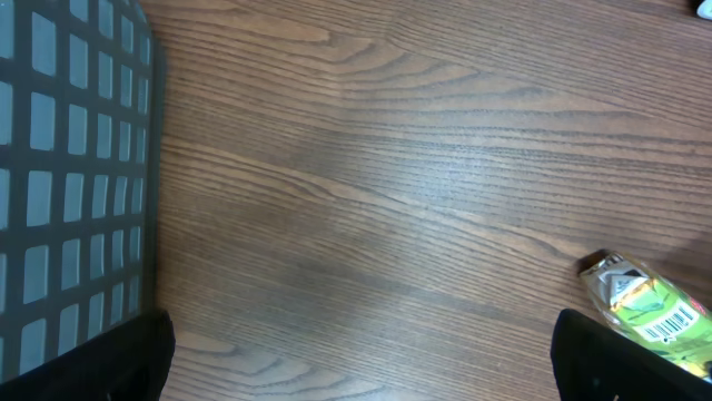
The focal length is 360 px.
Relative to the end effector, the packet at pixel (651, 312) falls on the right.
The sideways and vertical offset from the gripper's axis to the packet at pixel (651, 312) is 21.4 centimeters right and 11.4 centimeters down.
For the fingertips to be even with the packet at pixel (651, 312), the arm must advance 12.7 centimeters.
